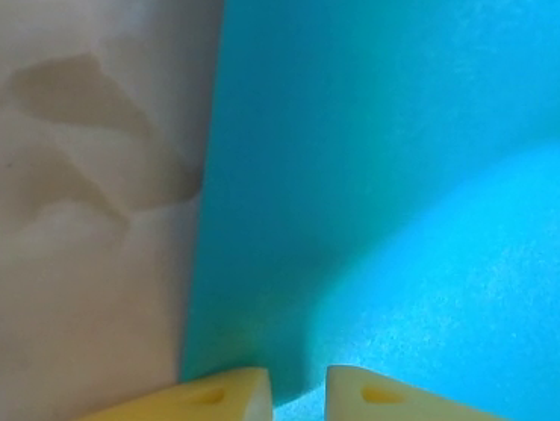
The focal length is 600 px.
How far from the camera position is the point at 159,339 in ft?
0.26

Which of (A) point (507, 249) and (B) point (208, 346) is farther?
(A) point (507, 249)

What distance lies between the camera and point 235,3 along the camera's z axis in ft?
0.22

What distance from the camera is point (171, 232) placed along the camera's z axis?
74mm

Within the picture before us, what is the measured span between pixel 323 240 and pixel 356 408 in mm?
24

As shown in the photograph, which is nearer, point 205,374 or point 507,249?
point 205,374

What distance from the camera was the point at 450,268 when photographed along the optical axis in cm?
10.6

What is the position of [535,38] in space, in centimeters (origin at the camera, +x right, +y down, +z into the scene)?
(4.1, -2.8, 9.4)

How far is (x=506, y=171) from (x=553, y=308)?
45 mm

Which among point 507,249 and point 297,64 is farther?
point 507,249

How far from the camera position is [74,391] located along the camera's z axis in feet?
0.25

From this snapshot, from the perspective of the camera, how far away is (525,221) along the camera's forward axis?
11.4 cm

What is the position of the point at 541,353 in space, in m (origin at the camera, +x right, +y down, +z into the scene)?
(0.060, 0.033, 0.138)

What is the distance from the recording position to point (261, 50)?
0.228ft

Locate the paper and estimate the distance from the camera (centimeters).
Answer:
[448, 79], 8.7 centimeters

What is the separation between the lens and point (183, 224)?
75 millimetres

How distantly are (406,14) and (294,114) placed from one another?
21 millimetres
